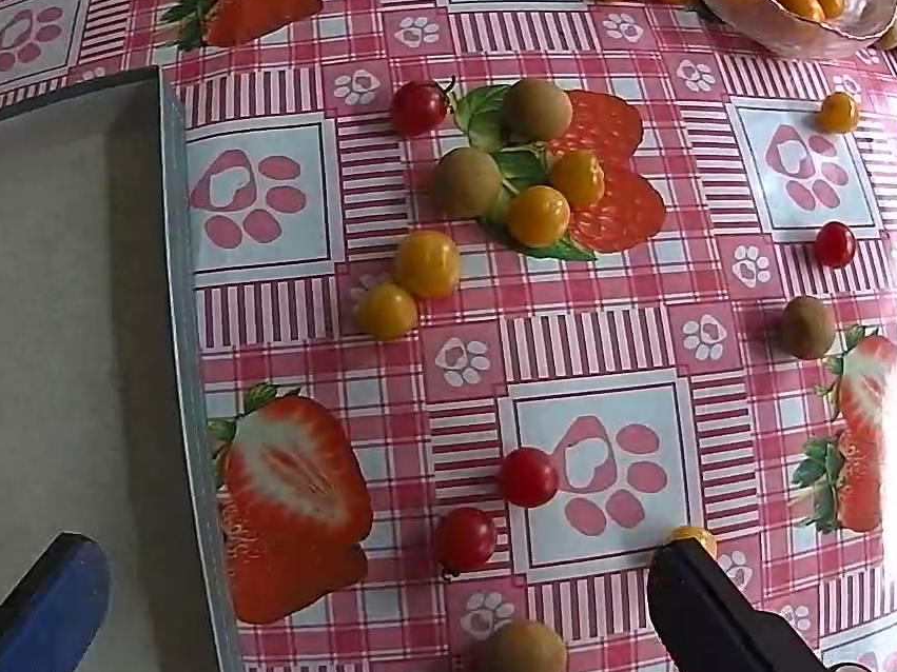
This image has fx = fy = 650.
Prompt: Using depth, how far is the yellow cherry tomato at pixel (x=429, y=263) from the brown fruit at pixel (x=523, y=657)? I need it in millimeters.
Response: 140

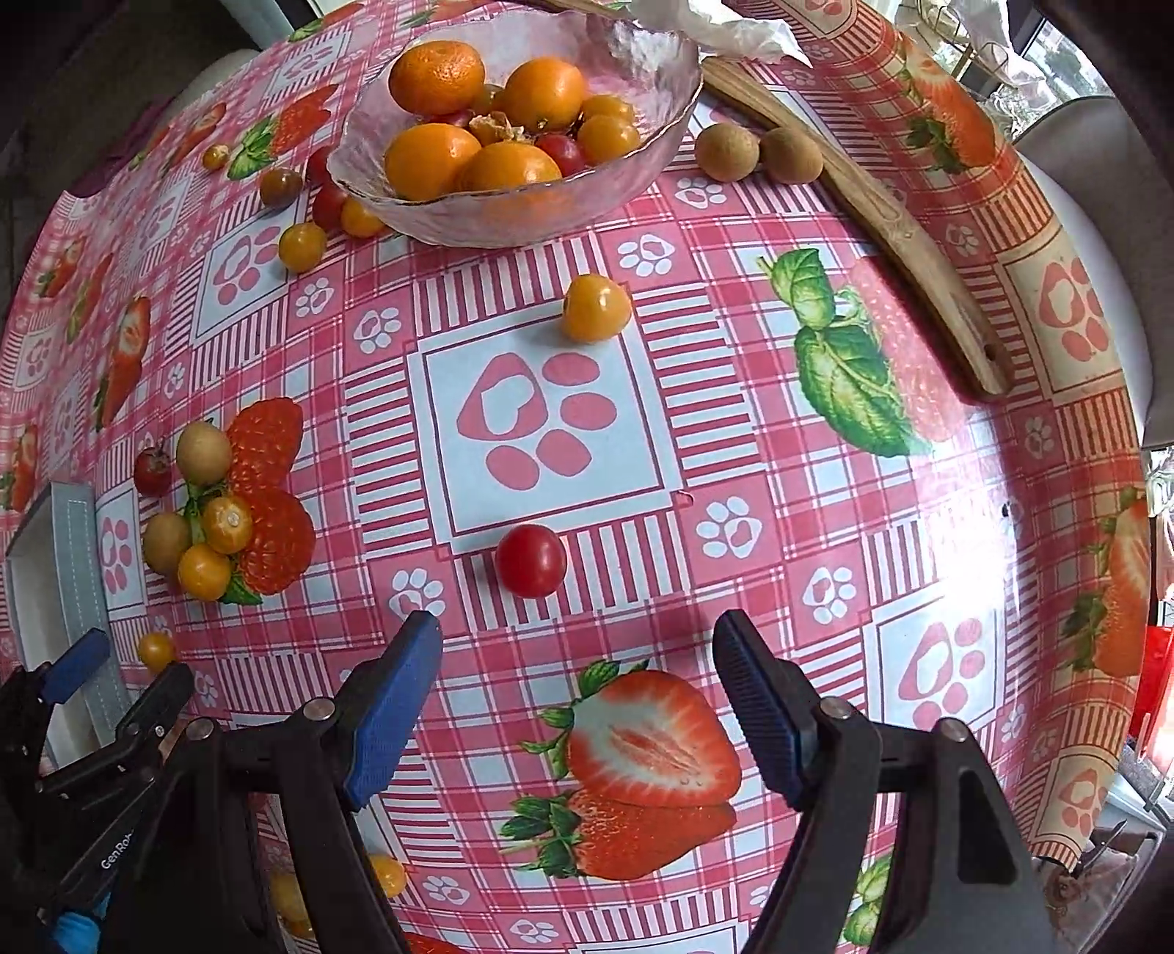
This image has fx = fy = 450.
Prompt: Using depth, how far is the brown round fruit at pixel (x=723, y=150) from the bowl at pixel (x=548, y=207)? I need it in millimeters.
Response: 80

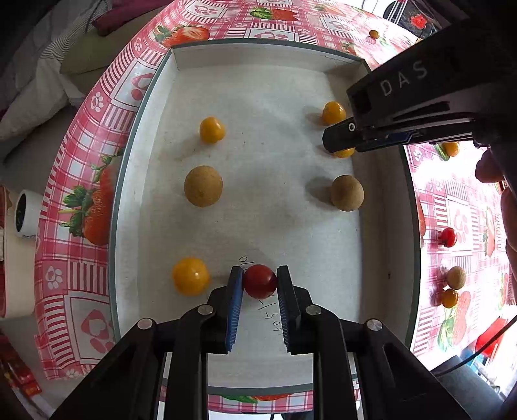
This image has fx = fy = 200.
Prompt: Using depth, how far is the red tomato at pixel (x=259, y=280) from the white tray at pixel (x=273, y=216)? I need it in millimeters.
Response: 47

